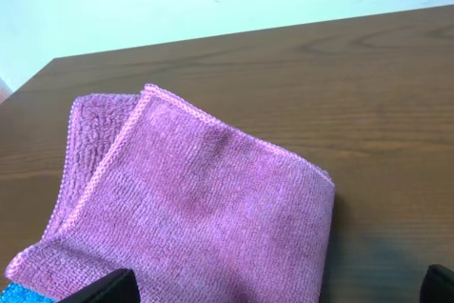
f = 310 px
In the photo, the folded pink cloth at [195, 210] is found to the left of the gripper.
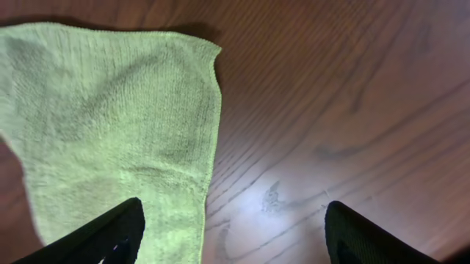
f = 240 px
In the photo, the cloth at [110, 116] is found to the left of the gripper.
